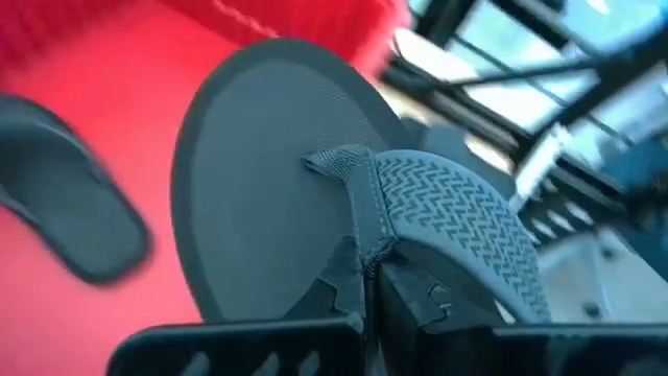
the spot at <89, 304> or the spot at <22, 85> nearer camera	The spot at <89, 304>
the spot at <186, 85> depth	494 mm
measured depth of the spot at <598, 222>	669 mm
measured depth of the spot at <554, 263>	1644 mm
